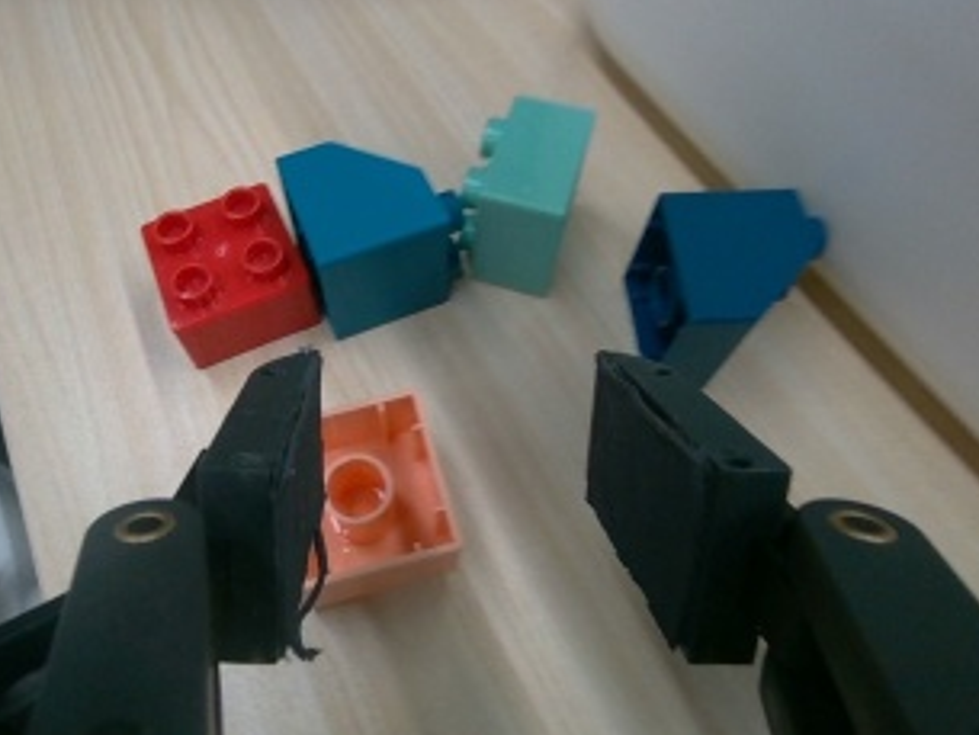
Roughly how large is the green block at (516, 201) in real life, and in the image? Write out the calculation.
Actual size ≈ 4.3 cm
Edge pixels: (494, 284), (543, 101)
Apparent size = √((543 − 494)² + (284 − 101)²) = 189 px
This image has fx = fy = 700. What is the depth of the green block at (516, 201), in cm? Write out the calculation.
Depth = focal length × actual size ÷ apparent size = 700 × 4.3 ÷ 189 = 15.9 cm
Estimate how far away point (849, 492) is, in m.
0.144
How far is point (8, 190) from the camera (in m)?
0.193
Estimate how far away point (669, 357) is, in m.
0.144
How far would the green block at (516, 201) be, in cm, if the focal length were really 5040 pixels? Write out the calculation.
Depth = focal length × actual size ÷ apparent size = 5040 × 4.3 ÷ 189 = 114.7 cm
